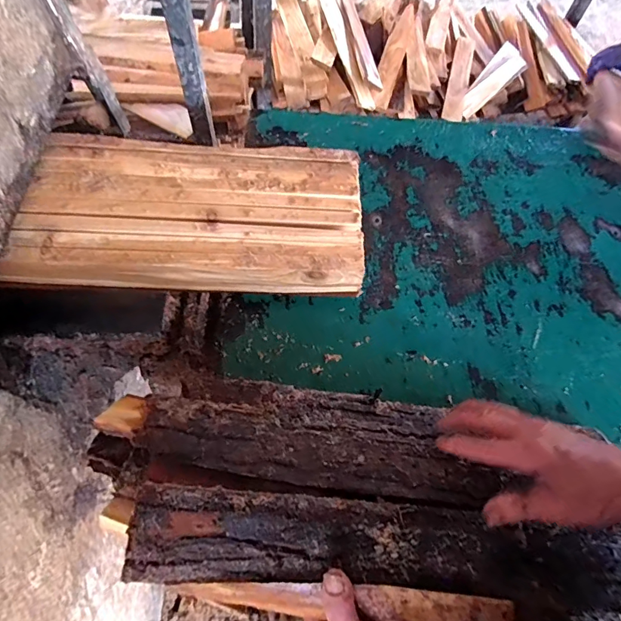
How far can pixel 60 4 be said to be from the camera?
20.28 inches

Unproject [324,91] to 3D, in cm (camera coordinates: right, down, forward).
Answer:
(4.6, -70.4, 129.5)

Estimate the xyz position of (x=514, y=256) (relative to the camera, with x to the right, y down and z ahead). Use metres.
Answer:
(0.314, -0.084, 0.624)

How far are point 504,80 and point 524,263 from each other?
1384 millimetres

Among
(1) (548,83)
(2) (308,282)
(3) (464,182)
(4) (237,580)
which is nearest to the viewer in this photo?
(4) (237,580)

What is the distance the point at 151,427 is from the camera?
40.6 centimetres

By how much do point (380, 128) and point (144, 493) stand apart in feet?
2.185

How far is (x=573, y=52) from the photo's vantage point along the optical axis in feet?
5.468

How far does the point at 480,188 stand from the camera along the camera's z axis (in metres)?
0.678

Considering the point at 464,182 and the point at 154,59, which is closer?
the point at 464,182

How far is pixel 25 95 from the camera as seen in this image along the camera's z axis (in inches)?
18.33

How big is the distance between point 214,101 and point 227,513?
88.9 cm

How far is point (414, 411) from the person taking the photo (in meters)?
0.488

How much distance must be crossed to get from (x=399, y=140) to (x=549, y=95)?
1377mm

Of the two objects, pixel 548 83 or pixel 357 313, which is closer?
pixel 357 313

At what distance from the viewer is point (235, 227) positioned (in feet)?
1.634

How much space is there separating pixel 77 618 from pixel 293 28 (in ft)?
5.354

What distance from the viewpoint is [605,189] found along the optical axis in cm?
69.2

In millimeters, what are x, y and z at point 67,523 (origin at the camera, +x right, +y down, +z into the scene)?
(-341, 299, 603)

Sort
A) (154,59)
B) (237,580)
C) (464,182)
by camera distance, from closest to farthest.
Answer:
(237,580) < (464,182) < (154,59)

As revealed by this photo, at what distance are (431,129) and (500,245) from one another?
10.17 inches

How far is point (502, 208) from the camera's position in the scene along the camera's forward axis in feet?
2.171

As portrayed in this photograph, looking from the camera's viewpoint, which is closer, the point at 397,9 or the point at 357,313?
the point at 357,313
